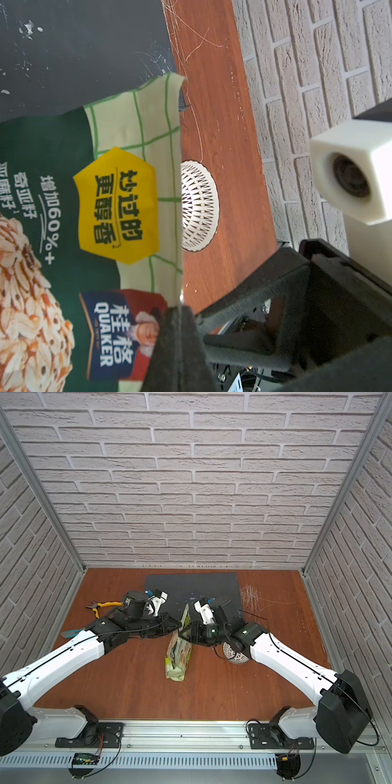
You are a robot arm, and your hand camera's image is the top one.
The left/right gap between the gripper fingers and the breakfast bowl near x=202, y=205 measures 3.3 cm to the right.
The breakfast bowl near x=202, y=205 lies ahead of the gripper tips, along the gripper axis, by 26.1 cm.
